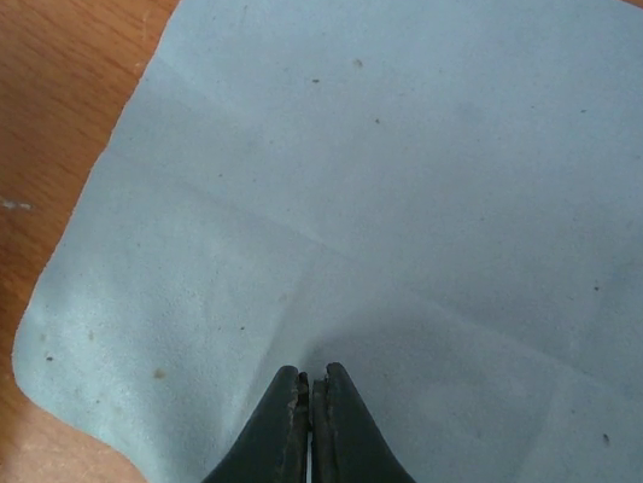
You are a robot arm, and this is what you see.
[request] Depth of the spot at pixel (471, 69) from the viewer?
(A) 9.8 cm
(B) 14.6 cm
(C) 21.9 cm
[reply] A
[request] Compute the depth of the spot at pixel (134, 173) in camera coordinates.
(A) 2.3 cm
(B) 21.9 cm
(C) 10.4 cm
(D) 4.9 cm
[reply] C
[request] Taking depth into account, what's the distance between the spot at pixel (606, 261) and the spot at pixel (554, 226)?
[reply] 1.2 cm
